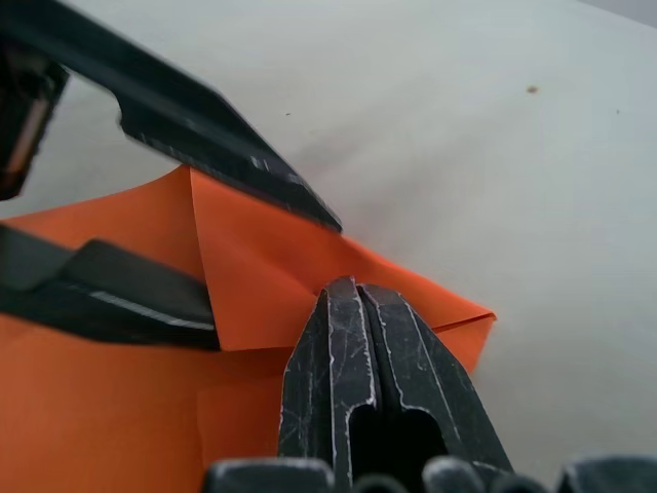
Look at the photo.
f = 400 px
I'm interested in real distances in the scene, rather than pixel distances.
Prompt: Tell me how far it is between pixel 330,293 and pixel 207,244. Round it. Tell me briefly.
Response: approx 4 centimetres

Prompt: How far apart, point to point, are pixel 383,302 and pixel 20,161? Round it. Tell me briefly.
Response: 9 centimetres

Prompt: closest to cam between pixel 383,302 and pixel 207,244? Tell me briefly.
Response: Pixel 383,302 is closest.

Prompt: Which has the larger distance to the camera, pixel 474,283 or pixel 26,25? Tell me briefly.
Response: That's pixel 474,283.

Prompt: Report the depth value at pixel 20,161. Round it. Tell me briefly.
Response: About 10 centimetres from the camera.

